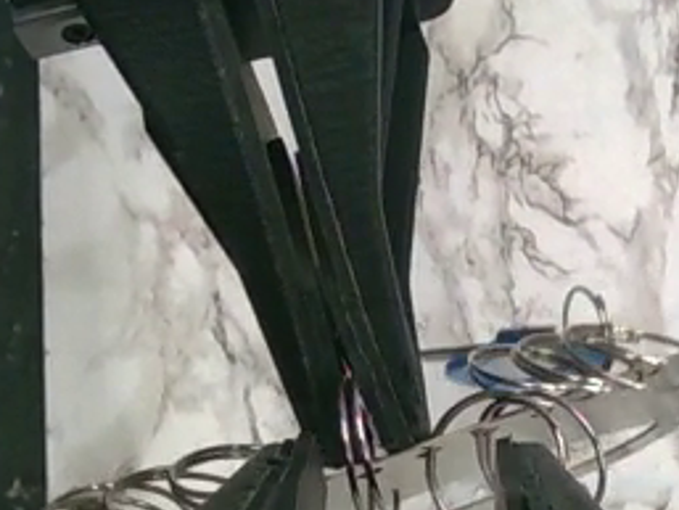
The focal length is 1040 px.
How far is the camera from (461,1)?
491 millimetres

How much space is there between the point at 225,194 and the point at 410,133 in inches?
1.96

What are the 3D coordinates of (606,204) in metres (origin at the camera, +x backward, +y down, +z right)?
(-0.464, -0.023, 0.121)

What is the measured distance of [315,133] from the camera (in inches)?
5.57

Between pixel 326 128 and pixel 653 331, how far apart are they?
0.338 m

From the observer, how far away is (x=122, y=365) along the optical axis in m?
0.409

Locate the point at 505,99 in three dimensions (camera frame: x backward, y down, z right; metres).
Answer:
(-0.476, -0.071, 0.077)

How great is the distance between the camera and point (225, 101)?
0.141 metres

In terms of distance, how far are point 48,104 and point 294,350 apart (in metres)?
0.321

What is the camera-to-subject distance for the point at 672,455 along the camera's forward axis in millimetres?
426

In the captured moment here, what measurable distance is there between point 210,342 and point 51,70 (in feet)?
0.439

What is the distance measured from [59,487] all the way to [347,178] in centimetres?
28.6

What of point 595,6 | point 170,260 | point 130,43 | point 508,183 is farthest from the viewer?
point 595,6

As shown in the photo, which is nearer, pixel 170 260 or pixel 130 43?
pixel 130 43

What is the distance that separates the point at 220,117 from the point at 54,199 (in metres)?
0.304

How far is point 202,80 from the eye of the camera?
0.457 ft

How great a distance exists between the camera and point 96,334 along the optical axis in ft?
1.353

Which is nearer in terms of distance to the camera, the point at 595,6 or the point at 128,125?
the point at 128,125

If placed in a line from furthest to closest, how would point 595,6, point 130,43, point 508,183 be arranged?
point 595,6, point 508,183, point 130,43

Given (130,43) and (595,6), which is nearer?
(130,43)

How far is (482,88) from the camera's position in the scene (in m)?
0.476

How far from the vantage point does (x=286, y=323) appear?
15.1 cm

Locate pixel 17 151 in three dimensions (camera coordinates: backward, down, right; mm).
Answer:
(-439, -41, -130)
